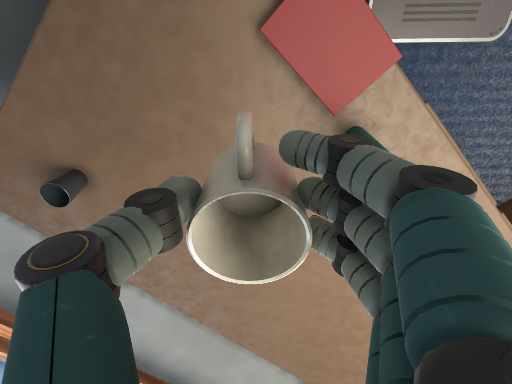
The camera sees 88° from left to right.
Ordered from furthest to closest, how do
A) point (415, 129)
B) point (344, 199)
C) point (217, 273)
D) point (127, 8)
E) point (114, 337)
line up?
point (415, 129)
point (127, 8)
point (217, 273)
point (344, 199)
point (114, 337)

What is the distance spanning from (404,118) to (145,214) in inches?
25.52

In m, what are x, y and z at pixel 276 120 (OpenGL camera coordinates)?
(0.048, 0.169, -0.626)

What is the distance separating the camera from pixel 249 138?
166 mm

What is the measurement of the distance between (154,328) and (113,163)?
1.42 metres

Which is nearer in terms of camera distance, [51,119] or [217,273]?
[217,273]

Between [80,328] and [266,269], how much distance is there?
0.15m

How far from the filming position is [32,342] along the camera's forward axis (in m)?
0.08

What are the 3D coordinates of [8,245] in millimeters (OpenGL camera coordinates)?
(-1327, -287, -1421)

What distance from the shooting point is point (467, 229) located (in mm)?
78

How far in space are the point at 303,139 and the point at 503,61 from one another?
173.6 centimetres

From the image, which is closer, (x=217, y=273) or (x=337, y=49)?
(x=217, y=273)

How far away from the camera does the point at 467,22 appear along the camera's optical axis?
3.220ft

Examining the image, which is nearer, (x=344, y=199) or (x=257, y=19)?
(x=344, y=199)

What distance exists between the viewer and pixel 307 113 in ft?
2.02

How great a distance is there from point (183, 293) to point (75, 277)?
3.000 feet

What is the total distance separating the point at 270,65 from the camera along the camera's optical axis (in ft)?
1.86

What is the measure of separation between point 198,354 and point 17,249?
1263mm

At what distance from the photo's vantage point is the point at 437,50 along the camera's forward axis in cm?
127.2

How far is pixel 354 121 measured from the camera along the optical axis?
2.047 feet

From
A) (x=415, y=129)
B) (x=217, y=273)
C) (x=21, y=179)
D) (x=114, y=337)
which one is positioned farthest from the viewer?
(x=21, y=179)

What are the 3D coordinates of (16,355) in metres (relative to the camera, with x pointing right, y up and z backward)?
(-0.075, -0.051, -0.083)

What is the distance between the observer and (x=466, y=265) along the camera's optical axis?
6.6cm
